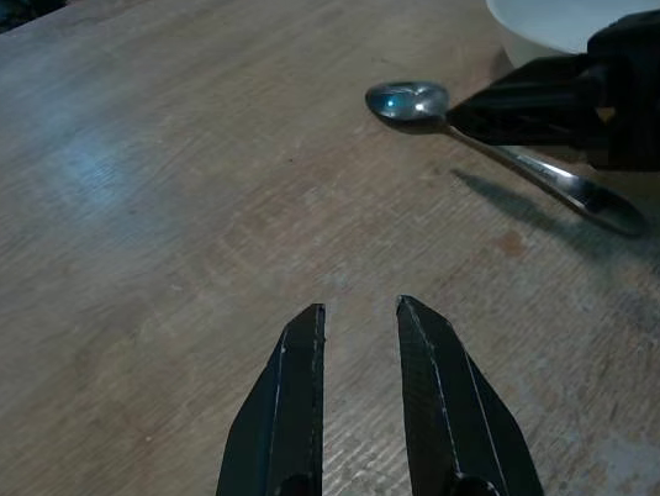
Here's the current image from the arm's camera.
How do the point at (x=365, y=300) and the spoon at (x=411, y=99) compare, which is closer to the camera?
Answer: the point at (x=365, y=300)
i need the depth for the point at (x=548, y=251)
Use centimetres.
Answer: 24.6 centimetres
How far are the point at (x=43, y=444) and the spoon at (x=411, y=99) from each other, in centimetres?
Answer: 27.3 centimetres
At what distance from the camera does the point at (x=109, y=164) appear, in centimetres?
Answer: 33.3 centimetres
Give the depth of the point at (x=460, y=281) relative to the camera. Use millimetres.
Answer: 241 millimetres
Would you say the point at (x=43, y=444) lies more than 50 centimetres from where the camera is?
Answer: no
